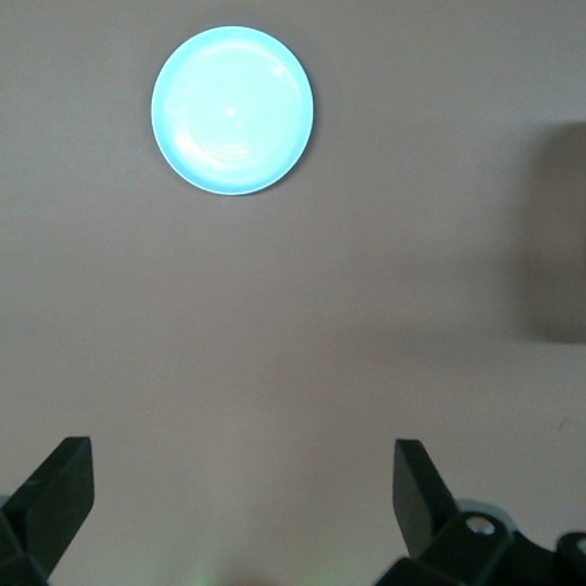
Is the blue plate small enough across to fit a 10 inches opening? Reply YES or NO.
YES.

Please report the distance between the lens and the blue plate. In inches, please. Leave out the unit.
23.1

